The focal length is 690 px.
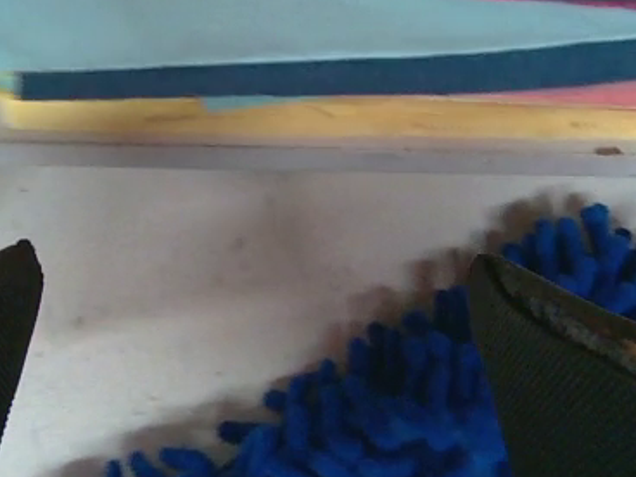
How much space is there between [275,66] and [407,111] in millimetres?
29

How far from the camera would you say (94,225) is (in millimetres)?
251

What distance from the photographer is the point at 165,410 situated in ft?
0.767

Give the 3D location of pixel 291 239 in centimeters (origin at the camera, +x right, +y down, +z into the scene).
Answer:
(-1.1, 0.0, 26.1)

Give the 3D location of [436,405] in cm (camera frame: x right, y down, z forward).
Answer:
(3.3, 4.7, 20.3)

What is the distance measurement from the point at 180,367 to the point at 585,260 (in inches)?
5.58

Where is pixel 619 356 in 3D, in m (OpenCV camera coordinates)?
(0.040, 0.015, 0.095)

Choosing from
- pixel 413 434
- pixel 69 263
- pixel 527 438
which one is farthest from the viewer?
pixel 69 263

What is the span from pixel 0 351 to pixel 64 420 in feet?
0.368

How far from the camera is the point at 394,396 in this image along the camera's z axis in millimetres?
213

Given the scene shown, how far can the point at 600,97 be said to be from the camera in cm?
14.3

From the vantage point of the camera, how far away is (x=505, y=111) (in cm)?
14.2

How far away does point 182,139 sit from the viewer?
0.440ft

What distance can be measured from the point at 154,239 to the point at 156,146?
124 mm

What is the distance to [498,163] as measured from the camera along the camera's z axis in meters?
0.148

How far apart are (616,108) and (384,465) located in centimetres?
11.1

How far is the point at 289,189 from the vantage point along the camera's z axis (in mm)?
267

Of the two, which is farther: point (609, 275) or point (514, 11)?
point (609, 275)

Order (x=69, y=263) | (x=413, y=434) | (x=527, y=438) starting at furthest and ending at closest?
(x=69, y=263)
(x=413, y=434)
(x=527, y=438)

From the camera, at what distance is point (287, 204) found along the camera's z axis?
265 mm

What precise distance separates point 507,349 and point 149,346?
14.3 cm

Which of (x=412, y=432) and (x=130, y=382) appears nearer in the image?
(x=412, y=432)

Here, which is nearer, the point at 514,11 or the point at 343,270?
the point at 514,11
